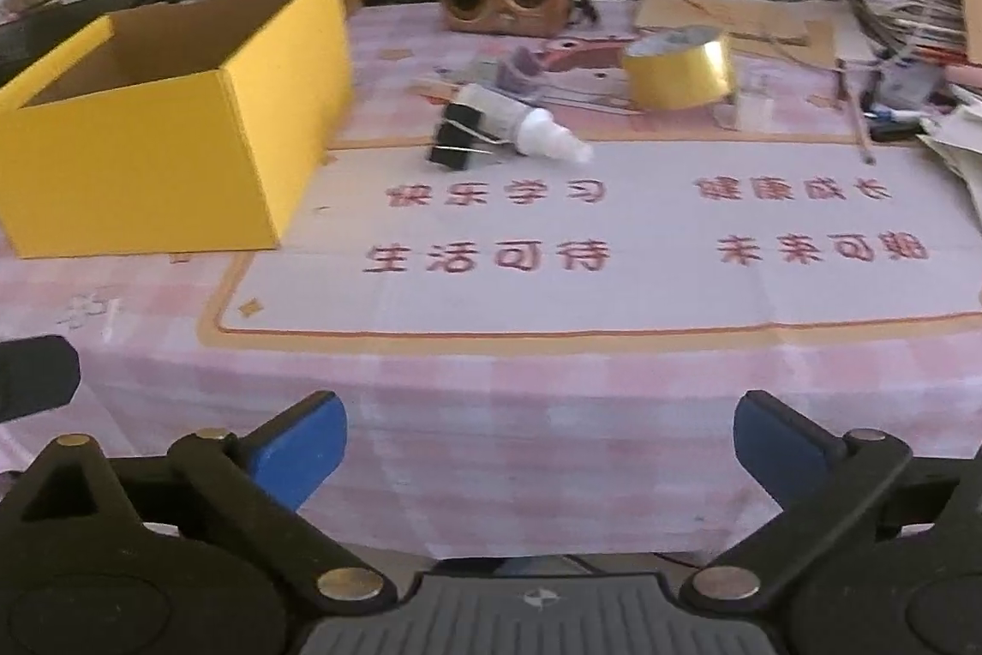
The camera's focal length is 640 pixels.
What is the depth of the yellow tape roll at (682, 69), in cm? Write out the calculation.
Physical span ≈ 7.9 cm
Edge pixels: (628, 79), (732, 58)
Span in pixels = √((732 − 628)² + (79 − 58)²) = 106 px
Distance = focal length × physical span ÷ span in pixels = 640 × 7.9 ÷ 106 = 47.7 cm
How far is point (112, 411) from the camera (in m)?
0.327
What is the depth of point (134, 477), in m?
0.072
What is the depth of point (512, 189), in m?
0.402
